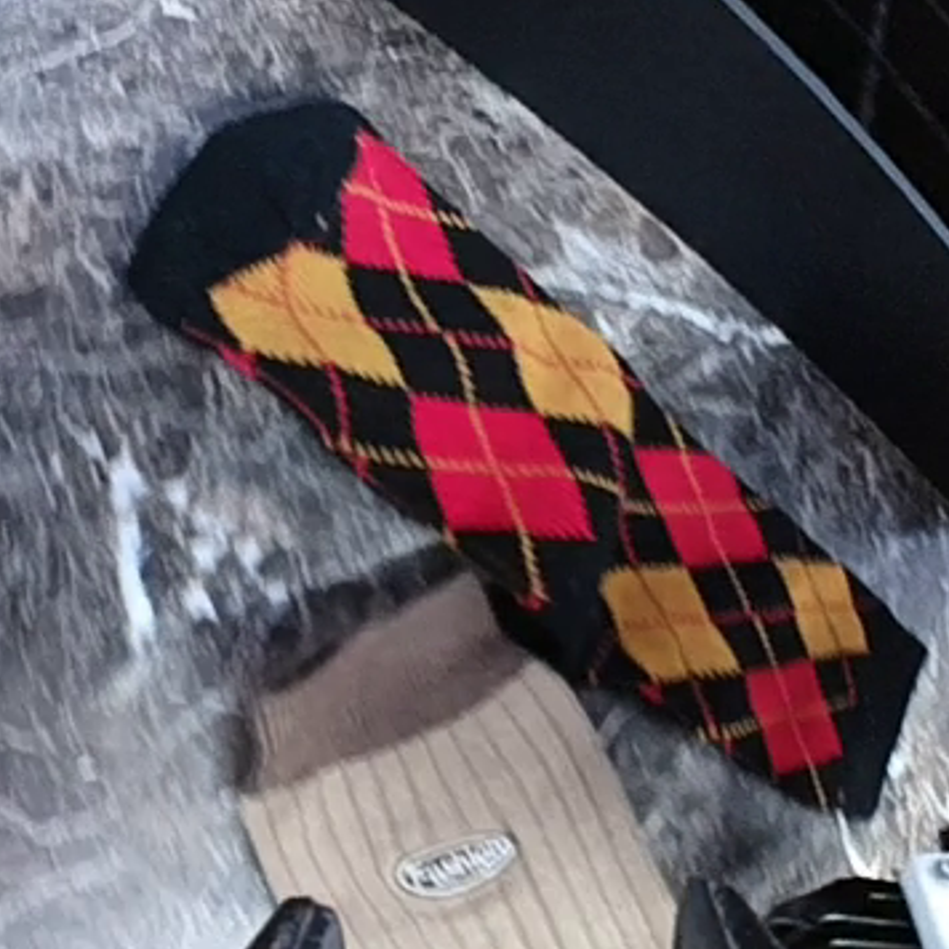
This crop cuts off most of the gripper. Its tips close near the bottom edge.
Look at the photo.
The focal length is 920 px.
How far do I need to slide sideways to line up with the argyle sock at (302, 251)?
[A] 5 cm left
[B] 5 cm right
A
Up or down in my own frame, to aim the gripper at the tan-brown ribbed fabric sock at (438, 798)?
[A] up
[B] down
B
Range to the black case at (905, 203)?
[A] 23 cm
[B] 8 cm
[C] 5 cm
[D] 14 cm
A
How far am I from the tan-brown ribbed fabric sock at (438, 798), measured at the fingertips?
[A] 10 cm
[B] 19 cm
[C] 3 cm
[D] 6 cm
A
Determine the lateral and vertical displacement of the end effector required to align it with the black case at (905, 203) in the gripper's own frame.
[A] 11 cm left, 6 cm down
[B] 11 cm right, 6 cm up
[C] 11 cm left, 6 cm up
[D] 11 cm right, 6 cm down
B
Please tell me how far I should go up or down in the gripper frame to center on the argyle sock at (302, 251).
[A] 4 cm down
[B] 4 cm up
B
